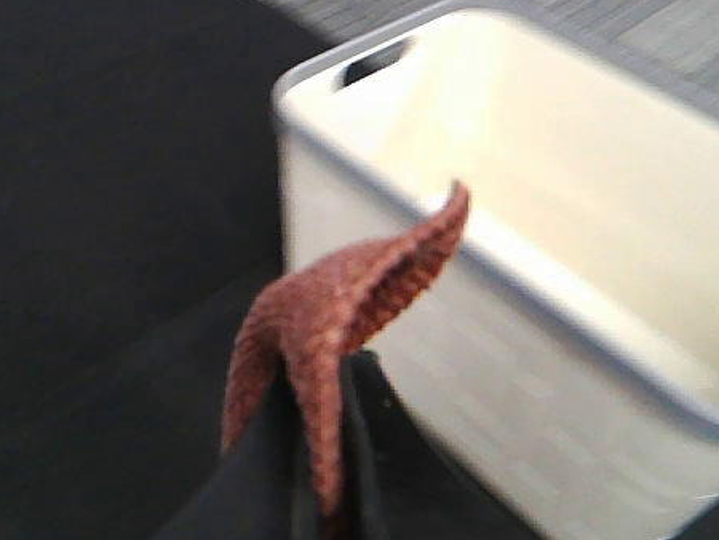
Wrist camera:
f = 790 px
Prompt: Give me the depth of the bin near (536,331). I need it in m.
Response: 0.440 m

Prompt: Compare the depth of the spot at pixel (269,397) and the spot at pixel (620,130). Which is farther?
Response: the spot at pixel (620,130)

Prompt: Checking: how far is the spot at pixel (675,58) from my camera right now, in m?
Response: 2.462 m

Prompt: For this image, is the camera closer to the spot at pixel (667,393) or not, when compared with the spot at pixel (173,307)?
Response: yes

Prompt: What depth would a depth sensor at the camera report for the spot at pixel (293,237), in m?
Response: 0.593 m

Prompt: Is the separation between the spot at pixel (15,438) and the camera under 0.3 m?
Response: no

